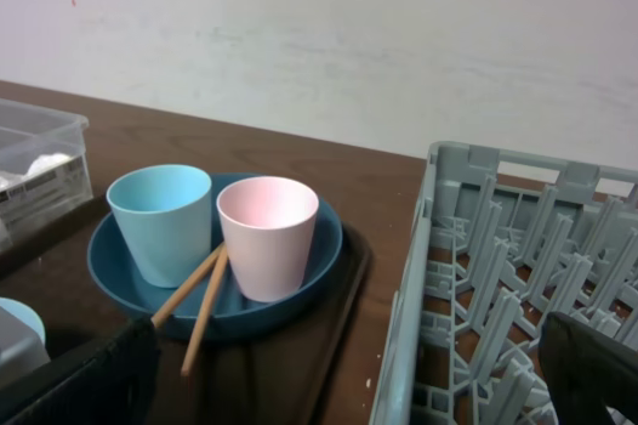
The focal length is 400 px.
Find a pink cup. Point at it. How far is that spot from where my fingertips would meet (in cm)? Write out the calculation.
Where the fingertips would meet: pixel (338, 349), depth ≈ 9.5 cm
Pink cup: pixel (266, 204), depth ≈ 32.5 cm
Ahead = object depth - fingertip depth = 32.5 - 9.5 = 23.0 cm
Right of the fingertips ≈ -6.0 cm
Down from the fingertips ≈ -3.5 cm
Distance = sqrt(ahead^2 + right^2 + down^2) = sqrt(23.0^2 + (-6.0)^2 + (-3.5)^2) = 24.0 cm
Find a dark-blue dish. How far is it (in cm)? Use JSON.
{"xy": [244, 317], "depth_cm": 26.5}
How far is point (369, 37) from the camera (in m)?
0.54
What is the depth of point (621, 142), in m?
0.51
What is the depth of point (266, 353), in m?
0.28
